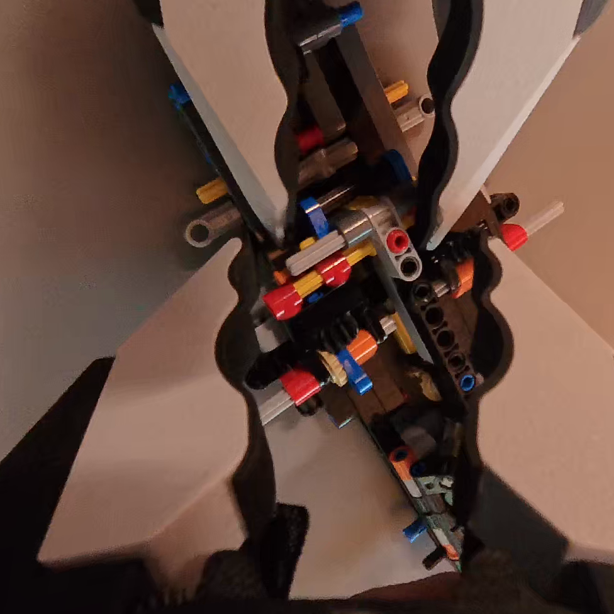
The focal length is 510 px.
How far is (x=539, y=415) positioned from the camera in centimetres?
7.6

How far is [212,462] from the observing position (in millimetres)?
74

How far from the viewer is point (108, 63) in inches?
5.44

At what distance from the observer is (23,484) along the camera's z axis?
7.4cm

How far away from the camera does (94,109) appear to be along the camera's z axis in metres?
0.140

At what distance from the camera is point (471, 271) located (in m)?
0.150

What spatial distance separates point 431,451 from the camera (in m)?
0.163
